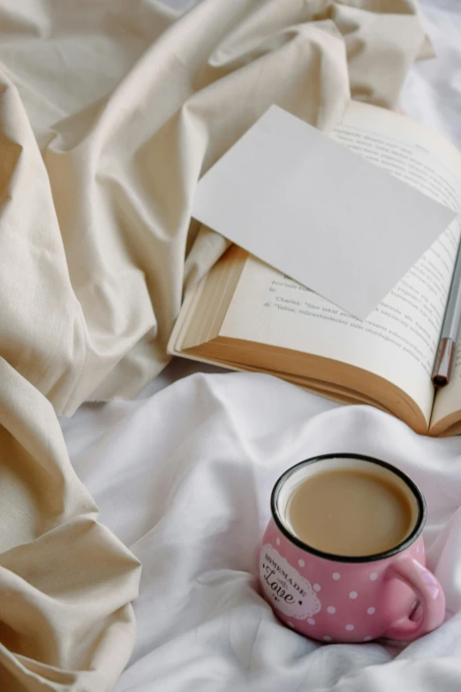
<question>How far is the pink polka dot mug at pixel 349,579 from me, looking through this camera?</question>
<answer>~640 millimeters</answer>
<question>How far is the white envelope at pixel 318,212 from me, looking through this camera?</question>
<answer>~941 millimeters</answer>
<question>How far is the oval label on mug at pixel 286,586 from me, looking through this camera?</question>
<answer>~667 millimeters</answer>
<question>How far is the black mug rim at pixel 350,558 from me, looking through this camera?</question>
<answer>~633 millimeters</answer>
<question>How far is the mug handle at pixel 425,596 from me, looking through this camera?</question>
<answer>~643 millimeters</answer>
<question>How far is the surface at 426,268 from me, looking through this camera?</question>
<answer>~920 millimeters</answer>
